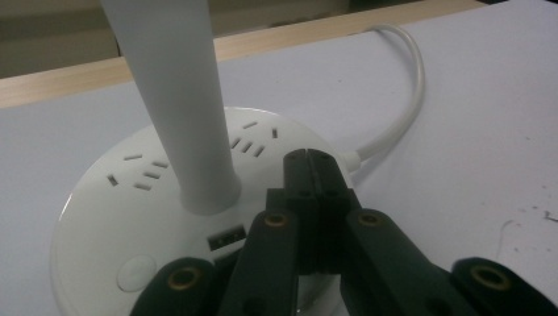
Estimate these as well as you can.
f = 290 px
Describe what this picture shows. A dark gripper with closed fingers is in front of a white device that has a round slotted base, an upright column and a cable, all on a pale surface.
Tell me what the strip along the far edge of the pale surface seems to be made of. It seems to be made of light-coloured wood.
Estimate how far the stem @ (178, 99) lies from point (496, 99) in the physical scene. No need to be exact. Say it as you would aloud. Twenty-three centimetres.
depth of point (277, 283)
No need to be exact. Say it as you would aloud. Five centimetres.
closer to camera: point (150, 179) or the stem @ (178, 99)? The stem @ (178, 99).
